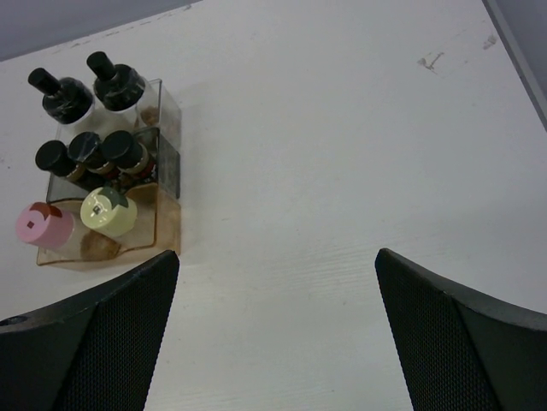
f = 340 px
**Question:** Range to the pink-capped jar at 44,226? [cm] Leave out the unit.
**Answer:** 35.6

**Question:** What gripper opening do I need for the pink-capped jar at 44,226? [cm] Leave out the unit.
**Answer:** 5.1

